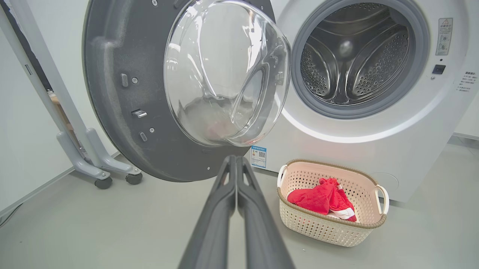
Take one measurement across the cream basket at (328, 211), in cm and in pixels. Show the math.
Actual size ≈ 23.4 cm
Edges: (321, 240), (339, 166)
Apparent size = √((339 - 321)² + (240 - 166)²) = 76 px
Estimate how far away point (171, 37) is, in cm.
24.6
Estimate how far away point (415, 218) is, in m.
0.568
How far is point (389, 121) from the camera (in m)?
0.504
